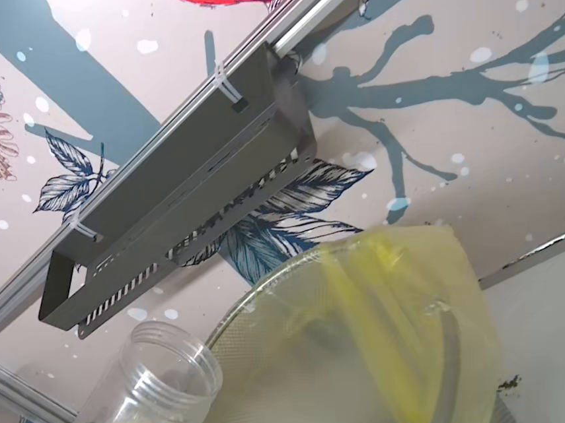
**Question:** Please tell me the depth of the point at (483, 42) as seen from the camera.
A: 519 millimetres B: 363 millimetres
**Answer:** A

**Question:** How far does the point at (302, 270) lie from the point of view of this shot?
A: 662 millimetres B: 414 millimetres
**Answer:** B

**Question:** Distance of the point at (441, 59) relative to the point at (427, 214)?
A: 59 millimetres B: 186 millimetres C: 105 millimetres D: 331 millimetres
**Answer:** B

